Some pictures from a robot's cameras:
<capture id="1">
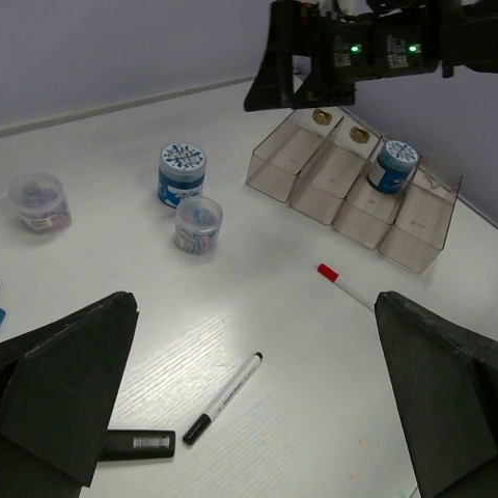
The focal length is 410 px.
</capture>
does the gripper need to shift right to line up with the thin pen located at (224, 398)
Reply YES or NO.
NO
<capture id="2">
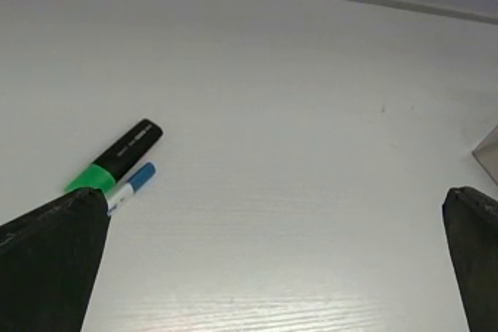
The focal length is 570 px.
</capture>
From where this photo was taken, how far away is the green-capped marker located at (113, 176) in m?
0.473 m
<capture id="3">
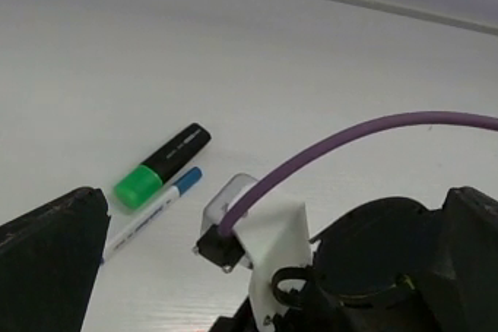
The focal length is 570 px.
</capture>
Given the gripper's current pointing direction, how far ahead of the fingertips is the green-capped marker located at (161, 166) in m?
0.203 m
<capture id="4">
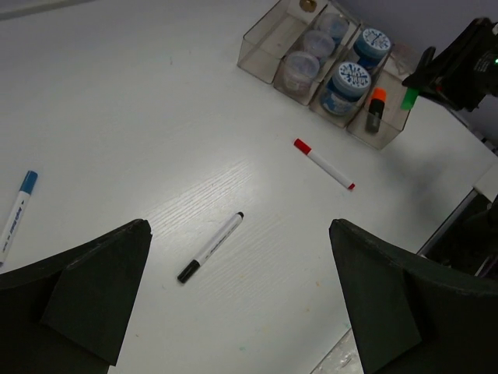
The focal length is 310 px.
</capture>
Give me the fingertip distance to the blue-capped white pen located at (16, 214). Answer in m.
0.348 m
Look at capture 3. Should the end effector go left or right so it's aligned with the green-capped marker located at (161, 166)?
Left
